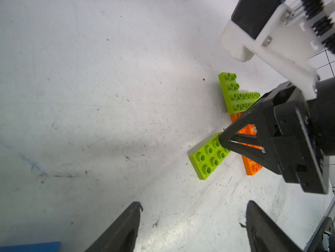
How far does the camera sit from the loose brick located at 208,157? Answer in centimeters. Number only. 16.9
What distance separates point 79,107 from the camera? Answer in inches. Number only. 5.0
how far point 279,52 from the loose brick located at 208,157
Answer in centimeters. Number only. 11.9
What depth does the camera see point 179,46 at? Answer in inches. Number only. 7.9
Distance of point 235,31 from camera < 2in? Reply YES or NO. NO.
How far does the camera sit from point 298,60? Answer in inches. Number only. 3.7
